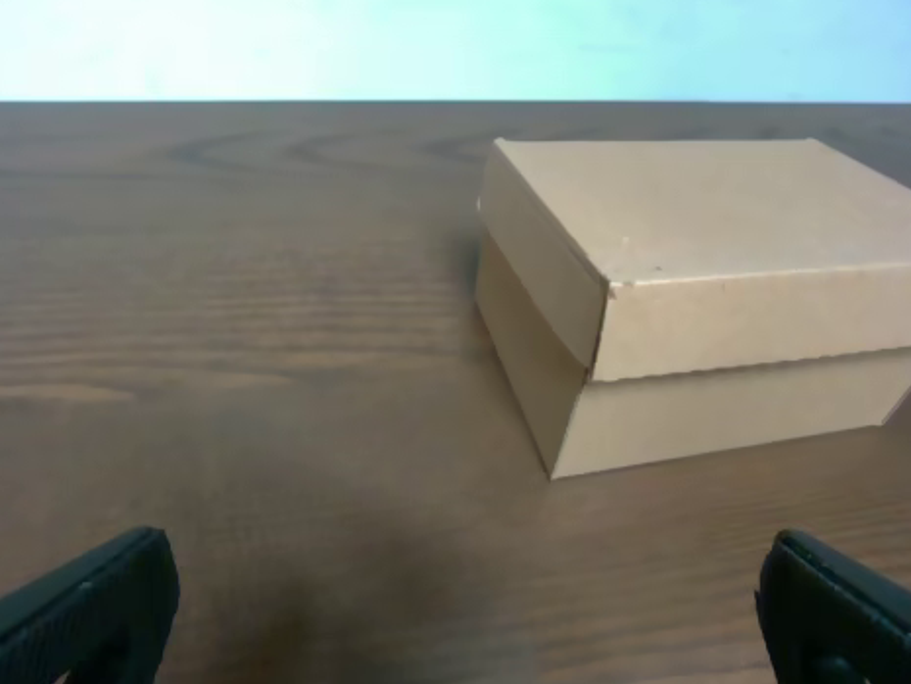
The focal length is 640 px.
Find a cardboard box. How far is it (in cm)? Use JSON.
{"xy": [729, 289], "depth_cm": 22.7}
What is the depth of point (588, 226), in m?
0.246
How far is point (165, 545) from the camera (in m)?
0.093
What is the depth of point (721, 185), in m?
0.290
